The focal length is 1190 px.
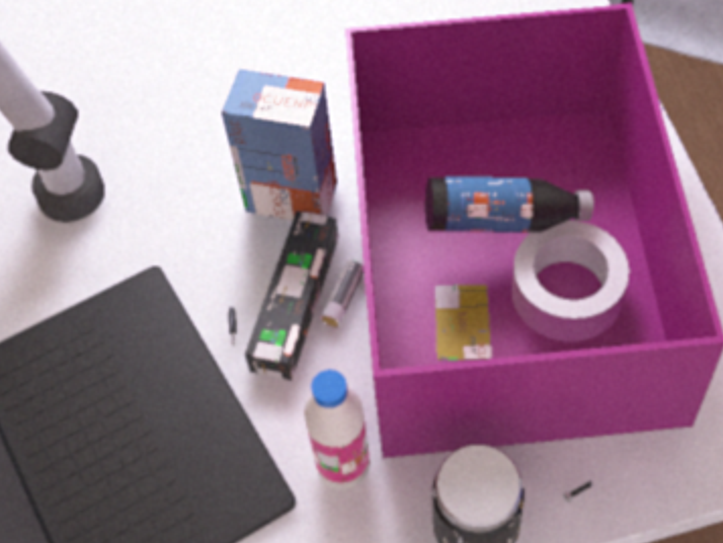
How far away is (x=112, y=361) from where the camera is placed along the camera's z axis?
1.199 m

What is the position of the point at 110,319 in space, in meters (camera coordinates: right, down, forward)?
(-0.254, 0.047, 1.227)

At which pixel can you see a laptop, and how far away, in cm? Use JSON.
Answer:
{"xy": [49, 460], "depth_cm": 114.9}

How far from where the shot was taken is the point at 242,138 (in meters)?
1.184

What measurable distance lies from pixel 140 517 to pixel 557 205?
0.493 metres

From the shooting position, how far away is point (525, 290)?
116.8 cm

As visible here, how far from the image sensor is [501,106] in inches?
52.09

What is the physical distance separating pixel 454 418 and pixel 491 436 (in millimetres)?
59

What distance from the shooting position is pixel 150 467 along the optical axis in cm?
113.9

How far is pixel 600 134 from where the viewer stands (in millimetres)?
1325

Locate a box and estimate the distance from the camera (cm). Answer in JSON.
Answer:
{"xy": [292, 296], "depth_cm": 119.6}

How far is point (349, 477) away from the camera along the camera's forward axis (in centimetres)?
110.6

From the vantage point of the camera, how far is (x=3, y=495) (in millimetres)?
1094

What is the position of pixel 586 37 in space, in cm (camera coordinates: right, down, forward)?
(23.9, -24.8, 123.5)

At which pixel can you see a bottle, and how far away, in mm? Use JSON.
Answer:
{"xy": [501, 205], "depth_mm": 1159}
